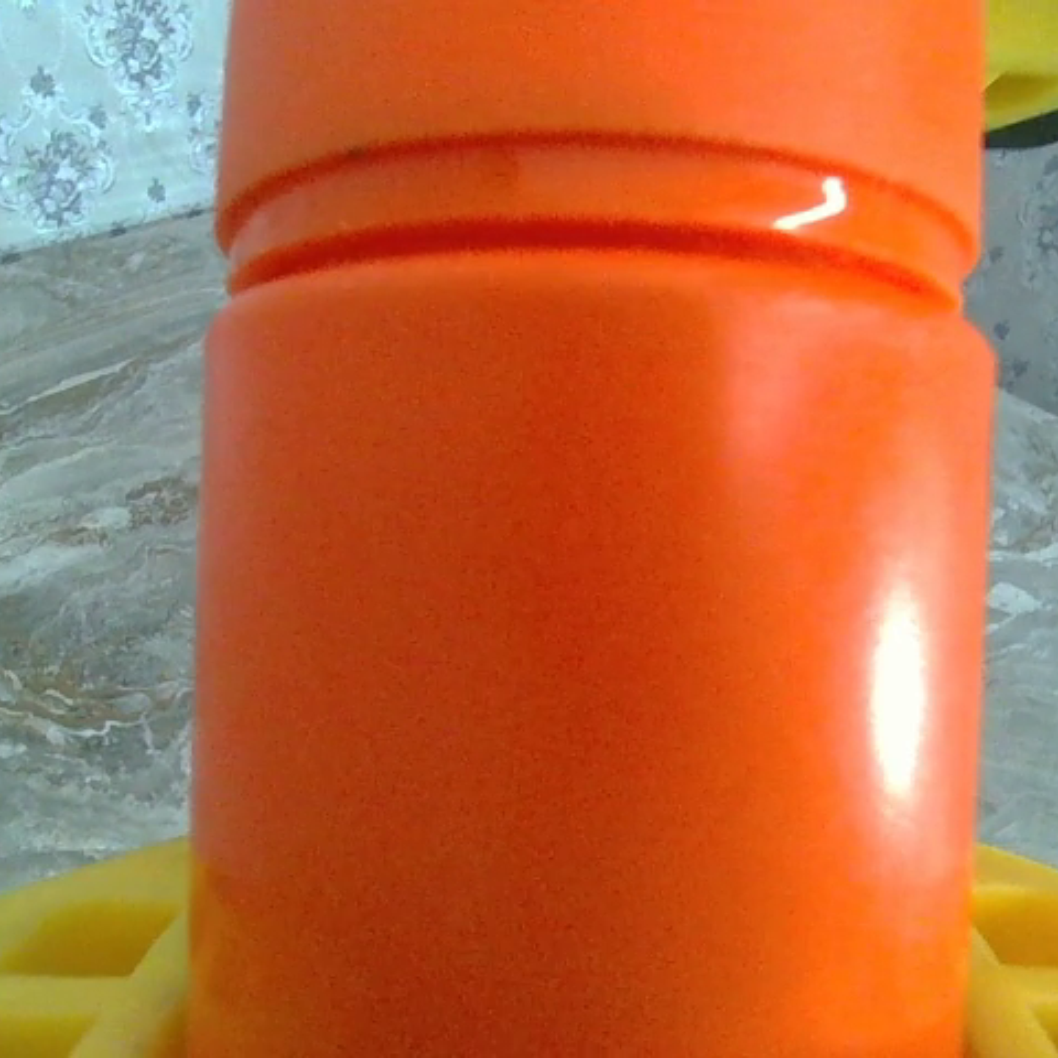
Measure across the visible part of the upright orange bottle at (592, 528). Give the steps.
True span: about 5.1 cm
Endpoints: (204, 519), (987, 538)
Span in pixels = sqrt((987 - 204)^2 + (538 - 519)^2) = 783 px
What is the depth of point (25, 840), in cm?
23.8
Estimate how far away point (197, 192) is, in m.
0.532
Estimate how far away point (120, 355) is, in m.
0.407
